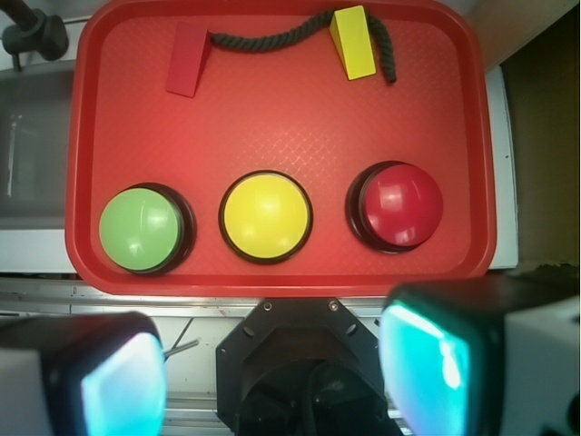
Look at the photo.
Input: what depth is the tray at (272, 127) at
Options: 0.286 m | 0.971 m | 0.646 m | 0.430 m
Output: 0.286 m
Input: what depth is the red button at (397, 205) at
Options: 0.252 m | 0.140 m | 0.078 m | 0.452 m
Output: 0.252 m
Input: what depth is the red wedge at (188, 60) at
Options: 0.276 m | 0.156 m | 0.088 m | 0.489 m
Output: 0.276 m
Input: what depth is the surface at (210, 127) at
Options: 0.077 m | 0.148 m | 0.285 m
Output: 0.285 m
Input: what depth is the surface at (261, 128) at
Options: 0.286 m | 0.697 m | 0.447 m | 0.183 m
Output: 0.286 m
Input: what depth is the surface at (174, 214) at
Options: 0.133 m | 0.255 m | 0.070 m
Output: 0.255 m
